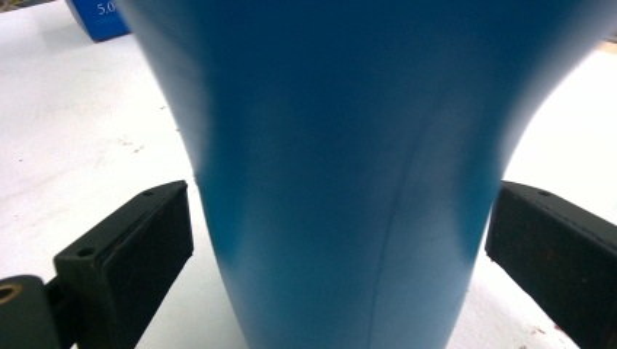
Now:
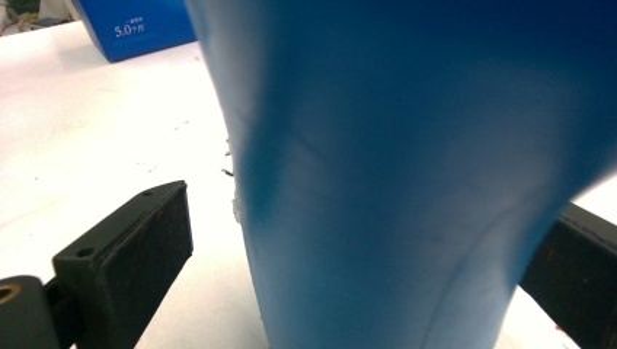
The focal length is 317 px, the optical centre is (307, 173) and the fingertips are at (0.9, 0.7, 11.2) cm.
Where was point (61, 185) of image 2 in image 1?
[47, 166]
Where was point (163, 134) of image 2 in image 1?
[150, 114]
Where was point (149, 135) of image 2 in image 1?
[135, 116]
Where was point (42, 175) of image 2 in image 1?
[27, 157]
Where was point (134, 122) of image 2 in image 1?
[120, 103]
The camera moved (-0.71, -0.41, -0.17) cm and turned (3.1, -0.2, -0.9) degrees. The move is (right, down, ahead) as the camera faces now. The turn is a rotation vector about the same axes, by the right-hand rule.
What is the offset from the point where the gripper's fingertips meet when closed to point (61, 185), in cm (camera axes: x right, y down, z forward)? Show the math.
Match in image 1: (47, 166)
Lens distortion: small
Corrected for the turn = (47, 166) rotated by (-3.1, 0.2, 0.9) degrees = (49, 179)
Parallax in x = 49 - 61 = -12 px
Pixels from centre = 49 - 307 = -258 px
Depth = (focal length * move right - pixels from centre * move ahead) / parallax = (317 * (-0.71) - (-258) * (-0.17)) / (-12) = (-225.07 - 43.86) / (-12) = -268.93 / (-12) = 22.4 cm
Right of the camera: about -17.6 cm
Down from the camera: about 0.8 cm
From the fingertips = (right, down, depth) - fingertips = (-17.6, 0.8, 22.4) - (0.9, 0.7, 11.2) = (-18.5, 0.1, 11.2) cm
Between the fingers? no
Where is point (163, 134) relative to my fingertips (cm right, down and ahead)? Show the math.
Match in image 1: (150, 114)
Lens distortion: small
Corrected for the turn = (150, 114) rotated by (-3.1, 0.2, 0.9) degrees = (154, 129)
Parallax in x = 154 - 163 = -9 px, too small to triangulate
Depth by eye: about 25.5 cm
Right of the camera = (x - centre x) * depth / focal length = (163 - 307) * 25.5 / 317 = -11.6 cm
Down from the camera = (y - centre y) * depth / focal length = (134 - 173) * 25.5 / 317 = -3.1 cm
From the fingertips = (right, down, depth) - fingertips = (-11.6, -3.1, 25.5) - (0.9, 0.7, 11.2) = (-12.5, -3.8, 14.3) cm
Between the fingers? no
